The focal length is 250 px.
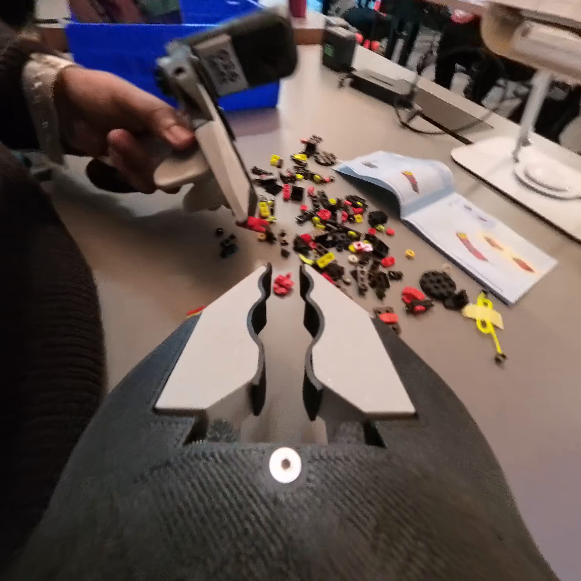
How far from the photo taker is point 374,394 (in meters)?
0.07

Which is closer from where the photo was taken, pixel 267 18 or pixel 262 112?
pixel 267 18

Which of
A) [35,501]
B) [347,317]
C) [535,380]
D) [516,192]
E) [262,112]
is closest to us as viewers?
[347,317]

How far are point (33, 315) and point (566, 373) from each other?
385 millimetres

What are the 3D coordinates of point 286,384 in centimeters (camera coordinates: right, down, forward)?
(-0.3, 6.7, 18.2)

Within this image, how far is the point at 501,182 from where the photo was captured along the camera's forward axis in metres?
0.36

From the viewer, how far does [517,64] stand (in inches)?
57.31

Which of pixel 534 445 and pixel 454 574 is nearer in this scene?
pixel 454 574

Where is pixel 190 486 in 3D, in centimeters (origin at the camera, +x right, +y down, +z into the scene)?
(-1.8, 3.6, 4.7)

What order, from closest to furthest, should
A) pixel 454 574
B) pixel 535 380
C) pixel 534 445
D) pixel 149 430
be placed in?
pixel 454 574, pixel 149 430, pixel 534 445, pixel 535 380

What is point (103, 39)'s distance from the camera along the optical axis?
0.29 m

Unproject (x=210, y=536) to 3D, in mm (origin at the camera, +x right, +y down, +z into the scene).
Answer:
(-13, 40, 41)

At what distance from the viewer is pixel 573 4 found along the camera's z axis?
0.24 m

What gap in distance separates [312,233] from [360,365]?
0.687 feet

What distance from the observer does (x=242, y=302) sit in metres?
0.10

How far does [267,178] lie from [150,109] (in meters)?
0.15

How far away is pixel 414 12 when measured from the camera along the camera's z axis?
1600 mm

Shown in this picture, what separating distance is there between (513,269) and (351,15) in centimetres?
331.5

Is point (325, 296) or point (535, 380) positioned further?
point (535, 380)

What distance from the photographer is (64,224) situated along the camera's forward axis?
0.25 metres

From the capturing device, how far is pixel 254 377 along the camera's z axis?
0.07 meters

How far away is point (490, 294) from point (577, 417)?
108 mm
